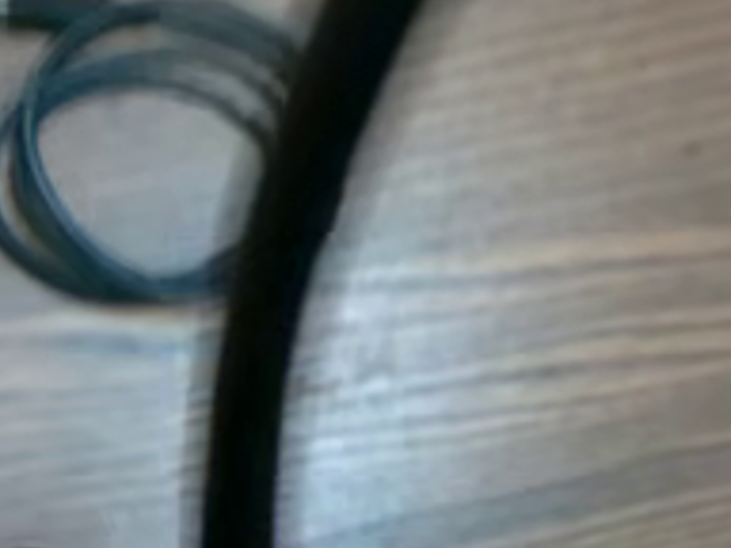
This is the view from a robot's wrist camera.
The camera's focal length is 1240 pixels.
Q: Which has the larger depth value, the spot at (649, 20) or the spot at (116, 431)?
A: The spot at (649, 20).
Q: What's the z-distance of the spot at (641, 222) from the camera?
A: 39.4 centimetres.
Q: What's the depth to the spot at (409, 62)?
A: 39.5 centimetres.
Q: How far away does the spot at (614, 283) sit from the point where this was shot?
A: 38.7 centimetres.
